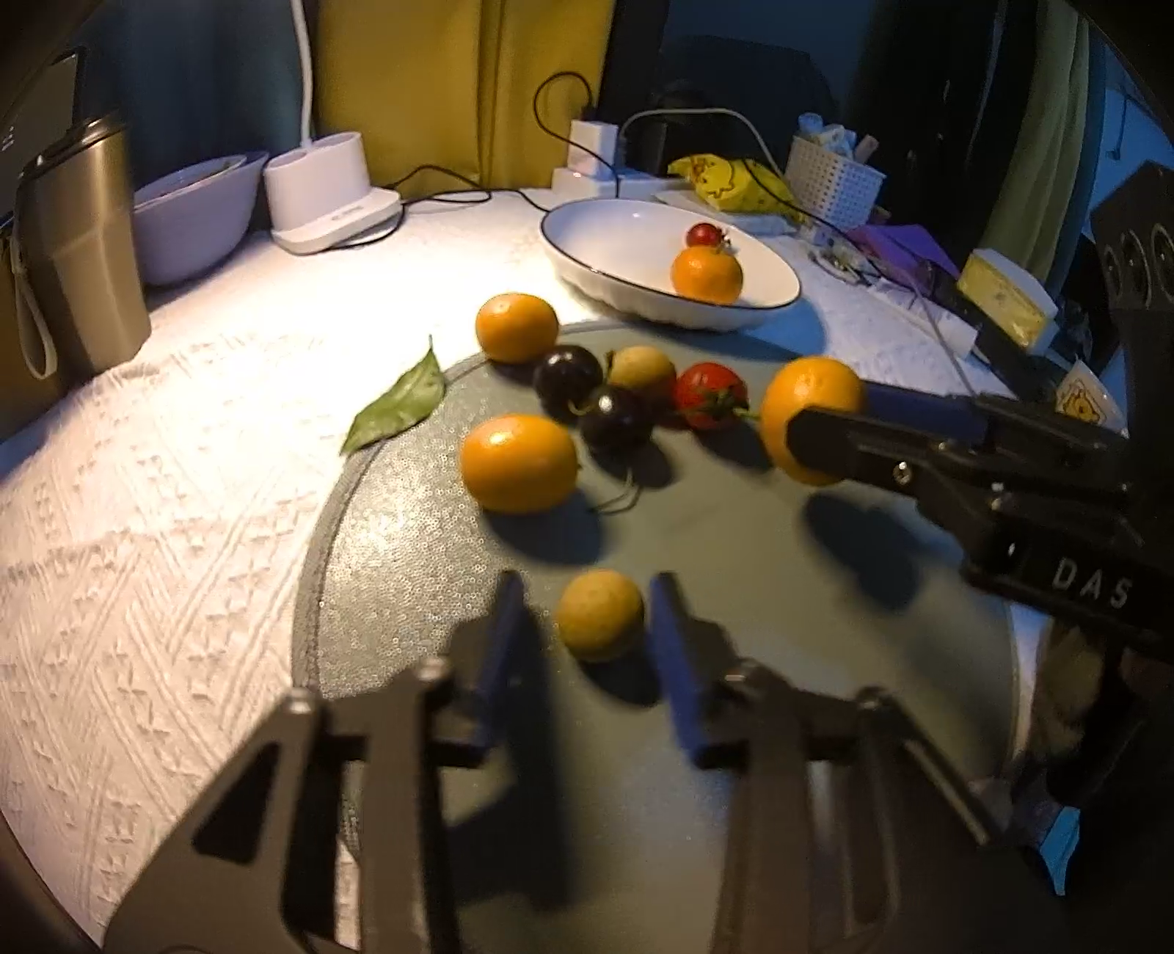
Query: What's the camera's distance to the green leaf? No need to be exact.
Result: 17 cm.
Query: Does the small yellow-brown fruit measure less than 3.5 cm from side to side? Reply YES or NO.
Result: YES.
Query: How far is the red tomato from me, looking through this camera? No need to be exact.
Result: 16 cm.
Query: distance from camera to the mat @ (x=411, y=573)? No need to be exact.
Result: 13 cm.
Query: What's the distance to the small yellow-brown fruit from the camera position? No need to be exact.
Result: 11 cm.
